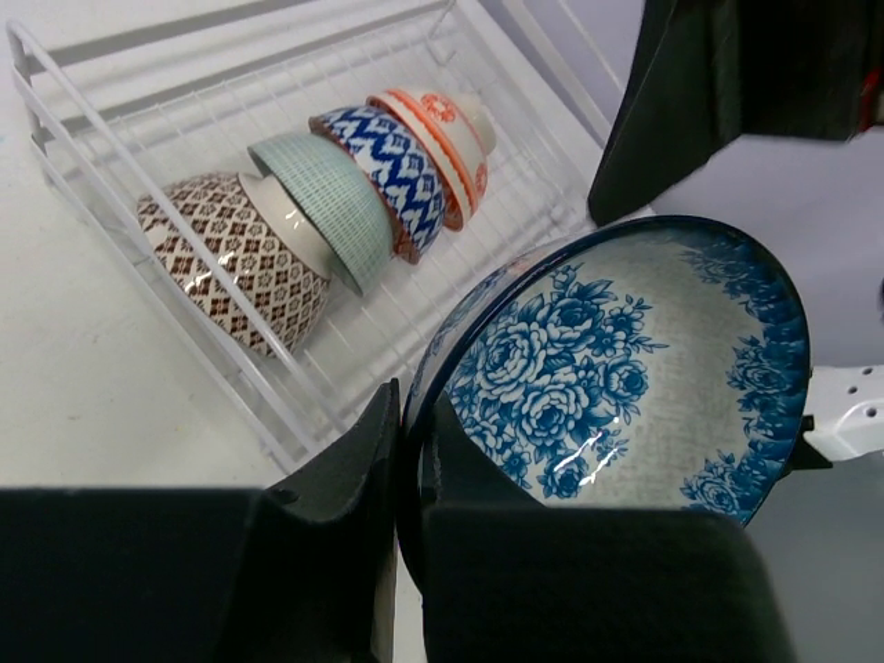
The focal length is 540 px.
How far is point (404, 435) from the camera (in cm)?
11.3
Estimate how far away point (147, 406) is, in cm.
33.4
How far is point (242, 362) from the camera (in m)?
0.271
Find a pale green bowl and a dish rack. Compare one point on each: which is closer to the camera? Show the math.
Pale green bowl: pixel (329, 187), depth ~ 28.8 cm
Dish rack: pixel (136, 111), depth ~ 38.4 cm
Comparison: 28.8 < 38.4
Closer to the camera: pale green bowl
